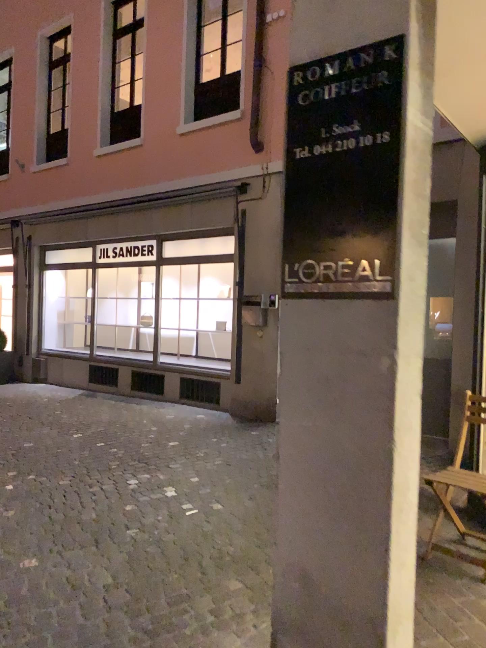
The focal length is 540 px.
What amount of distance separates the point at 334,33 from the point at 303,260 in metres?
0.62

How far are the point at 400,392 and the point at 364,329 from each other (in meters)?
0.18

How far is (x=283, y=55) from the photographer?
1586mm

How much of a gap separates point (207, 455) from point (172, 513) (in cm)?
143

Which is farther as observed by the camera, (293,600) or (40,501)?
(40,501)

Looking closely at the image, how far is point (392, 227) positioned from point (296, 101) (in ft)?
1.62

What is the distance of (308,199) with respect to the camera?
4.85ft

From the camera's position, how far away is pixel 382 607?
1.34m

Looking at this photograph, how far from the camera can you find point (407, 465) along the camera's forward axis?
1.37 m

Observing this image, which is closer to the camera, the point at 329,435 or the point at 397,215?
the point at 397,215

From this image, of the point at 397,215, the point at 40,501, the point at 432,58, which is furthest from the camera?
the point at 40,501

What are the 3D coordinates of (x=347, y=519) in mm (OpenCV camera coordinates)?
(276, 531, 1409)

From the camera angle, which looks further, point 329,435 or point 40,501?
point 40,501

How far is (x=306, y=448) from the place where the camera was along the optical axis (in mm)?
1482

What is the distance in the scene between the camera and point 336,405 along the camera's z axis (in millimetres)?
1433

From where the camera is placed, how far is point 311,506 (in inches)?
57.8

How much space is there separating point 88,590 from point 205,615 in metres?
0.62

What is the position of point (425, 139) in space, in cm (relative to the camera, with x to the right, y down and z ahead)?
(46, -45, 135)

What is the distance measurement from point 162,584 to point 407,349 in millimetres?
1978

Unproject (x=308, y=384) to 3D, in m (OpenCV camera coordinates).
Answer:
(0.18, 0.19, 1.48)

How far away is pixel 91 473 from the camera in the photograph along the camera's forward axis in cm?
443

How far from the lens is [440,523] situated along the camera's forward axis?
10.2 ft

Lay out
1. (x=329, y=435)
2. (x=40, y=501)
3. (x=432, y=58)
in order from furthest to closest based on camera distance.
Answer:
1. (x=40, y=501)
2. (x=432, y=58)
3. (x=329, y=435)
